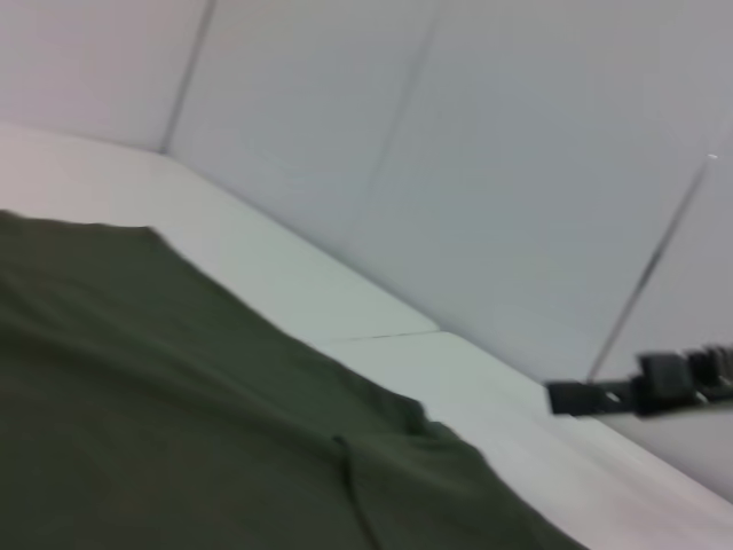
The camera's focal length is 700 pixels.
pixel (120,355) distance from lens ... 466 millimeters
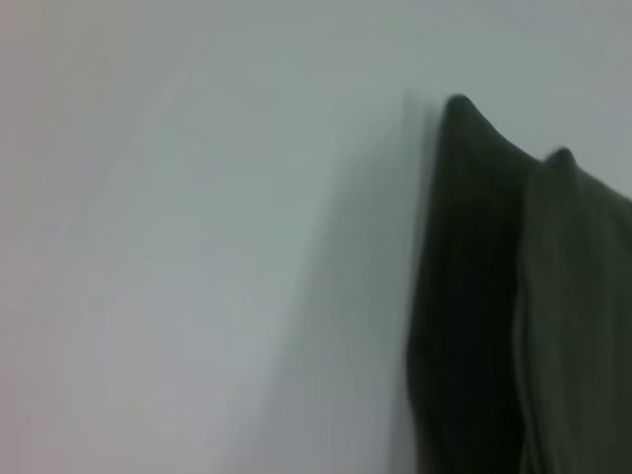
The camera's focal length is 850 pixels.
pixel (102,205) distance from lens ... 242 millimeters
